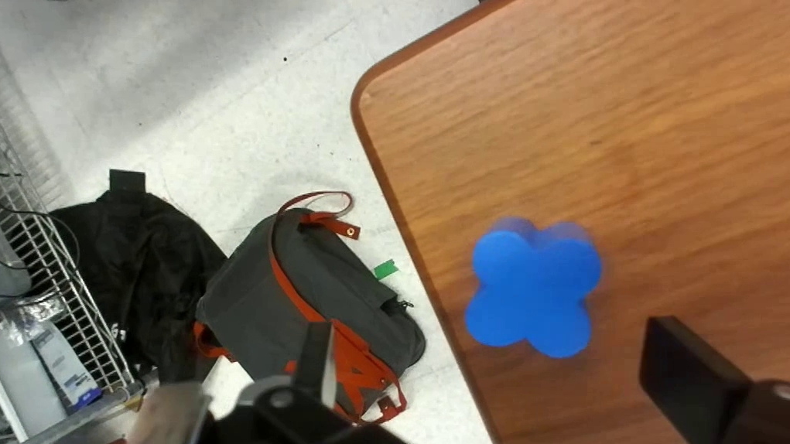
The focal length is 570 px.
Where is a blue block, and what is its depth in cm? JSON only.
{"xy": [532, 294], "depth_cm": 16.8}
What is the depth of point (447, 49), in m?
0.199
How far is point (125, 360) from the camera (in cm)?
108.0
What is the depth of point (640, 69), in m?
0.185
